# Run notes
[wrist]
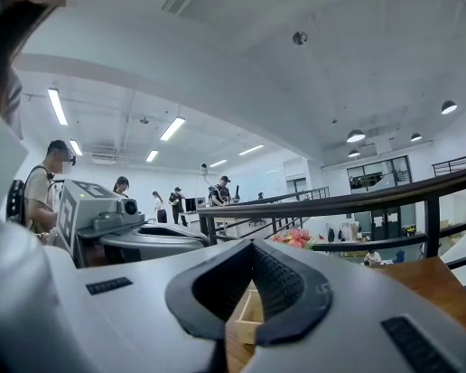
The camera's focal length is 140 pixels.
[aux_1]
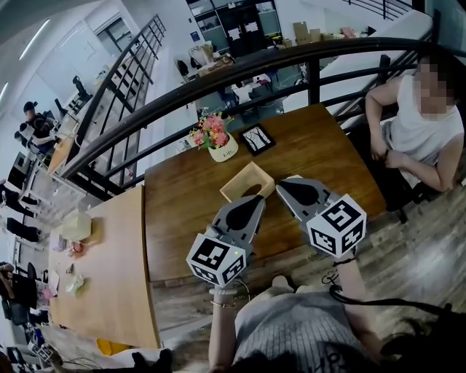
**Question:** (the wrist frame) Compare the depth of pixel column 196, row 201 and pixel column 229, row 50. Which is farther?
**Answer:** Pixel column 196, row 201

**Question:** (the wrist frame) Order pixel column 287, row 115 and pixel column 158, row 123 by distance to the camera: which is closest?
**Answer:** Pixel column 287, row 115

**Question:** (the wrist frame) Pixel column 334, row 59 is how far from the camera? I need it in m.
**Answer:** 1.5 meters

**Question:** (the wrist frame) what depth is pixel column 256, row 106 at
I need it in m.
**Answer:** 2.1 meters

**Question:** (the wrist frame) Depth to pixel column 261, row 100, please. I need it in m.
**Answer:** 2.2 meters

